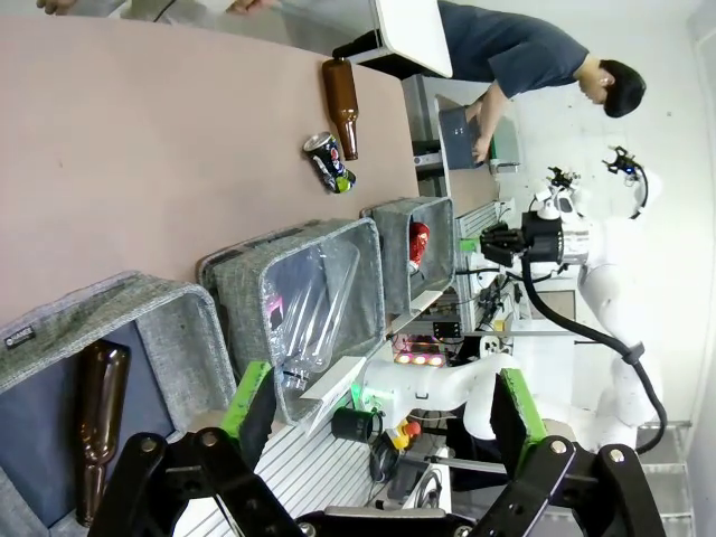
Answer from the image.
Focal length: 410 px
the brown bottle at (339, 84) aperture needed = 5.1 centimetres.
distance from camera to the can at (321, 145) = 64.5 centimetres.
